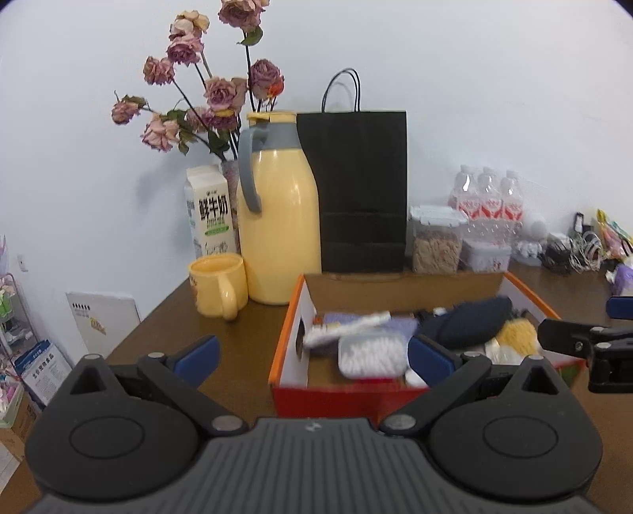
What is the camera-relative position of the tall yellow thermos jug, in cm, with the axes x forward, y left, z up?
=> [43.4, 5.5, 10.1]
